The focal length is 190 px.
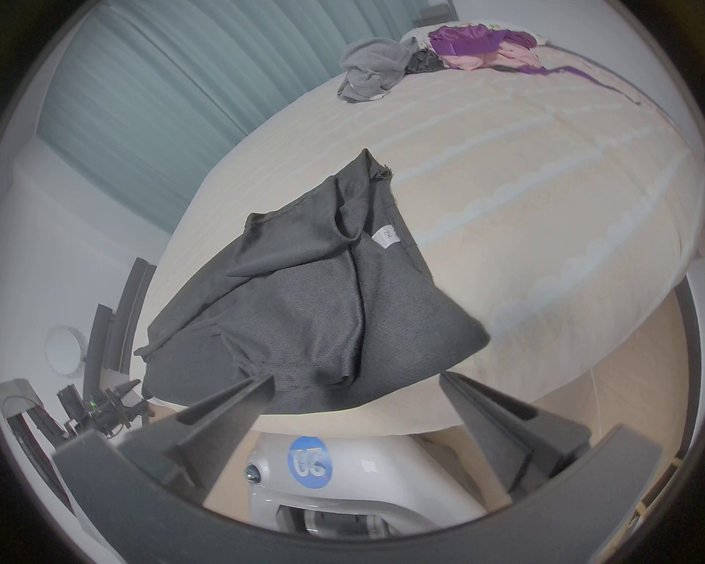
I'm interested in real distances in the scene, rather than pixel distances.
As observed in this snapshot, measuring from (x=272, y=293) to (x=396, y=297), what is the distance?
0.108 m

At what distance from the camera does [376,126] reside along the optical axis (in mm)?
229

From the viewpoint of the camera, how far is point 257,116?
3.431 ft

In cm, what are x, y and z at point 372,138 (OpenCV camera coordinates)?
(2.6, -19.2, 21.8)

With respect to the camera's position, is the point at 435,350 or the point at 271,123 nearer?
the point at 435,350

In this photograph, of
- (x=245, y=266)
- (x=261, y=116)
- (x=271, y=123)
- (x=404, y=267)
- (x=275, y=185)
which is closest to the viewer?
(x=404, y=267)

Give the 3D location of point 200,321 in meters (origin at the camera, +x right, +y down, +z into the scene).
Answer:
(-0.203, 0.052, 0.209)

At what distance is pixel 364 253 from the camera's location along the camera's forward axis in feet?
0.432

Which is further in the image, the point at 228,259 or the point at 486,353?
the point at 228,259

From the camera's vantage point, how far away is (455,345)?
89mm

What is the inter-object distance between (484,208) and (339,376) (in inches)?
5.94

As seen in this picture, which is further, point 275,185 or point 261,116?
point 261,116

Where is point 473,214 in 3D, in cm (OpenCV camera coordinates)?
(8.8, -4.9, 12.0)

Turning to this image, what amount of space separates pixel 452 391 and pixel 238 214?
390 mm

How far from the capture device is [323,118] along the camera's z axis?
0.349 metres

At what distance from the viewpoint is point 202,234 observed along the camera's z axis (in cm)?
39.0

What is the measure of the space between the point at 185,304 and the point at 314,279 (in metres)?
0.269

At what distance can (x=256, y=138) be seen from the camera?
25.81 inches

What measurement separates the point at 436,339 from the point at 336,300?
66 mm

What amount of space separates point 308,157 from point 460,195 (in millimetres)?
252

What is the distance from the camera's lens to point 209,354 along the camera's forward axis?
0.573 ft

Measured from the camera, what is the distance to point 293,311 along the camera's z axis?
13.9 centimetres

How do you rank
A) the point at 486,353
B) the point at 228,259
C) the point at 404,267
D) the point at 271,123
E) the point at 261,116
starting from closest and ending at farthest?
the point at 486,353 → the point at 404,267 → the point at 228,259 → the point at 271,123 → the point at 261,116
